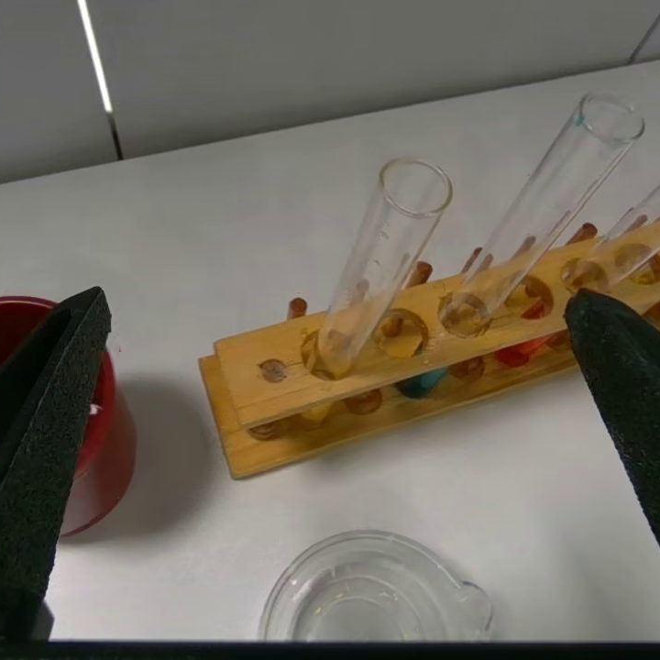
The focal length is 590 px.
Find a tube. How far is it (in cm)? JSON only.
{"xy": [602, 129], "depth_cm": 15.5}
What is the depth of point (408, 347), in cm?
23.8
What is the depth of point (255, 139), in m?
0.402
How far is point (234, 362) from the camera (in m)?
0.226
